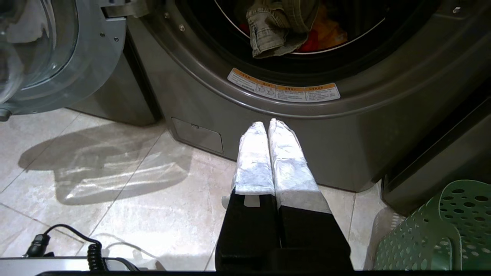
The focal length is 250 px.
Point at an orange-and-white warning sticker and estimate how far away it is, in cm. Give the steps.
Position in the image: (321, 93)
Endpoints: (228, 79), (339, 96)
Apparent span = √((339 - 228)² + (96 - 79)²) = 112 px
Actual span ≈ 23.9 cm
Distance = focal length × actual span / apparent span = 250 × 23.9 / 112 = 53.3 cm
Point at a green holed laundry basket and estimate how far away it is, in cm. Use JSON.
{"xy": [439, 240], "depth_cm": 37.6}
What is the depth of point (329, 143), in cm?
58.1
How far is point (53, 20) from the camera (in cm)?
37.3
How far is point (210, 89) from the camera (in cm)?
55.4
